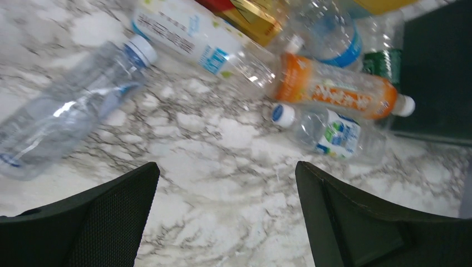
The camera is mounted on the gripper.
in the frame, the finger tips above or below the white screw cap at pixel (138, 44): Below
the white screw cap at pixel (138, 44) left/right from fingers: Left: 9.6 cm
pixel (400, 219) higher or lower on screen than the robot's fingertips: Lower
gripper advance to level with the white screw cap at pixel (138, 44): 15.5 cm
